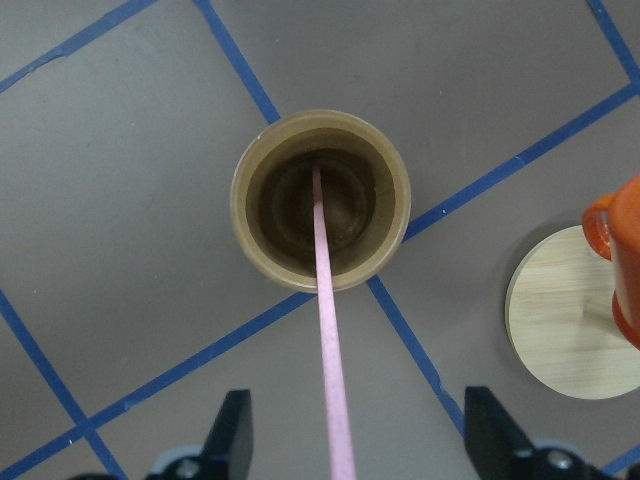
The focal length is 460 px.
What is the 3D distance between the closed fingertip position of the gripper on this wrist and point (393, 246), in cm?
7.6

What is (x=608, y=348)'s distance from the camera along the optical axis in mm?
332

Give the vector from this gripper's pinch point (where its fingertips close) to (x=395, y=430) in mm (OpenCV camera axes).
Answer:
(41, 84, 183)

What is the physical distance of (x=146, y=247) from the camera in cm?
33.4

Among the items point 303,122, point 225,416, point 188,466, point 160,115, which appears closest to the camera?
point 188,466

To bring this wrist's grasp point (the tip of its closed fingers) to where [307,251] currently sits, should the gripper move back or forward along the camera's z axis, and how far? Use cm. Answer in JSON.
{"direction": "forward", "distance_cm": 15.8}

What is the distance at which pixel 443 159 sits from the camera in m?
0.332

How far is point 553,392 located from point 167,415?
287mm

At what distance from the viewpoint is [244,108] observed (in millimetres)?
329

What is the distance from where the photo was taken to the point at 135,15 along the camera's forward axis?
32.5 centimetres

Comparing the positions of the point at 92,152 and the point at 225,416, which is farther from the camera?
the point at 92,152

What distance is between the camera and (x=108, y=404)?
1.117ft

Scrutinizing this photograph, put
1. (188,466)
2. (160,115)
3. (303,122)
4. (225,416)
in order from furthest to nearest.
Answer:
(160,115) > (303,122) > (225,416) > (188,466)

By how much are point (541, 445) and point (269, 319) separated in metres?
0.224

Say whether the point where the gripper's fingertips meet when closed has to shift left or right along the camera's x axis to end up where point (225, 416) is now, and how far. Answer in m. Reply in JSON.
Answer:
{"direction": "left", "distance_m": 0.040}

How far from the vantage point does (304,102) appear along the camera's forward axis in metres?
0.329

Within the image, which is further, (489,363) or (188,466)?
(489,363)

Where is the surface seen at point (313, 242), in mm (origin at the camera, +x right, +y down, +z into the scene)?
(-9, 4, 324)

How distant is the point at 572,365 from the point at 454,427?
9.6 centimetres

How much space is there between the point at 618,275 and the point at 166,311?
283mm

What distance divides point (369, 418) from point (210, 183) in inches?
8.19

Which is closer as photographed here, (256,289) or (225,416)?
(225,416)

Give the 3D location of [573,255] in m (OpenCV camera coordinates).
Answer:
(0.175, 0.013, 0.326)

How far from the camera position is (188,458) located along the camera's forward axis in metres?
0.107

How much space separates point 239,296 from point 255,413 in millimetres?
88

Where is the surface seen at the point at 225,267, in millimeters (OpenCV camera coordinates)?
(-73, 22, 336)

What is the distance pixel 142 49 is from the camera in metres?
0.326
